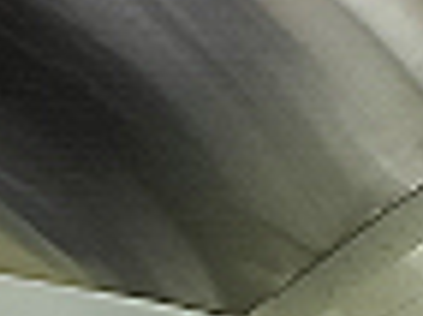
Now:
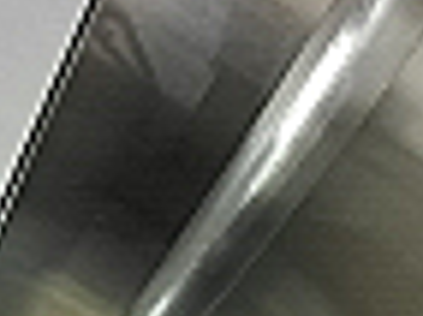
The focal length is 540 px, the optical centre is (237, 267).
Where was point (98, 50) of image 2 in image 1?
out of view
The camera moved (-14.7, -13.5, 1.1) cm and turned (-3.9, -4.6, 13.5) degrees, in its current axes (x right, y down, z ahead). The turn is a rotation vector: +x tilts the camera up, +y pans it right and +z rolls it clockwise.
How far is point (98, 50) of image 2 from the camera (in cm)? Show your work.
In image 1: out of view, so can't triangulate
Depth ≈ 16.6 cm
